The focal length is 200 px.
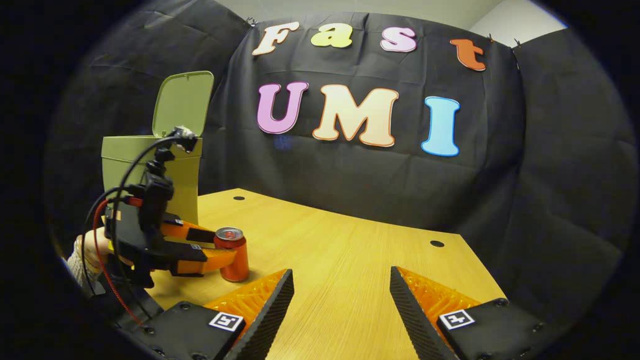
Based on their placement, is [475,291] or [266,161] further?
[266,161]

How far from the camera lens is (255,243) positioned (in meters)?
0.500

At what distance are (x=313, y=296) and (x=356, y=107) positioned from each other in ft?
2.734

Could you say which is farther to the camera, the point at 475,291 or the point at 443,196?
the point at 443,196

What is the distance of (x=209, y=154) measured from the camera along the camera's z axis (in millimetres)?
1180

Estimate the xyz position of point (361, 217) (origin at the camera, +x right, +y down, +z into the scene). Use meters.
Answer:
(0.181, 0.184, 0.876)

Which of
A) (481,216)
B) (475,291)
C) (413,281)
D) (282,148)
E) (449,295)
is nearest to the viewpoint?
(449,295)

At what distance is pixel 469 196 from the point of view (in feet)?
2.312

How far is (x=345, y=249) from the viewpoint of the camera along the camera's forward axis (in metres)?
0.535

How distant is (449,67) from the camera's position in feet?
2.270

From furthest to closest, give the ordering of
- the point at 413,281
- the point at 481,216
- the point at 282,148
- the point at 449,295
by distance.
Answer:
1. the point at 282,148
2. the point at 481,216
3. the point at 413,281
4. the point at 449,295

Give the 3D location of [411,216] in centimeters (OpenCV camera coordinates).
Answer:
(38.9, 16.8, 80.0)

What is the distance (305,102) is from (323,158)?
0.335m

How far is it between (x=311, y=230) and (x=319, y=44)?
1103 mm

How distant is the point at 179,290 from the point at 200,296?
0.046 metres

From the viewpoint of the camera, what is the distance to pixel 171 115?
39.1 cm

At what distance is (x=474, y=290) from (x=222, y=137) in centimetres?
140.9

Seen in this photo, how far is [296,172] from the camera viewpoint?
3.193 ft

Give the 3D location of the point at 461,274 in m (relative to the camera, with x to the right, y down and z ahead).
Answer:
(0.377, 0.278, 0.392)

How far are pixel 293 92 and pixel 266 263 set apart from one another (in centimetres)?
91.0

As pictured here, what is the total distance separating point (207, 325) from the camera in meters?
0.056

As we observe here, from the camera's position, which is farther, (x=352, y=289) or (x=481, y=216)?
(x=481, y=216)

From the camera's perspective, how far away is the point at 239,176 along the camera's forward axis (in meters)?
1.107
